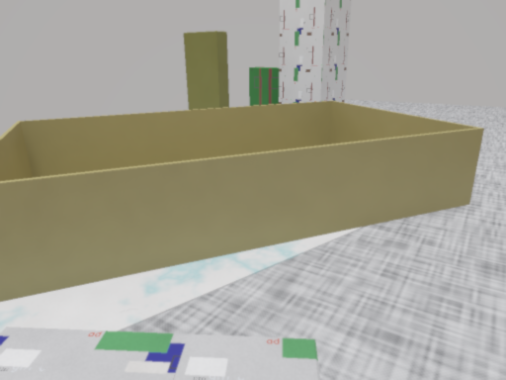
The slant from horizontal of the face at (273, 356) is 0 degrees.
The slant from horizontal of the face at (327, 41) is 90 degrees.
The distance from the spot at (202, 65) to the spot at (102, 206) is 38 cm.
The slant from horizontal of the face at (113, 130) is 90 degrees.
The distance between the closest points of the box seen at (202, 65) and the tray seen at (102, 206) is 12 cm.
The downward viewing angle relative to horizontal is 20 degrees.
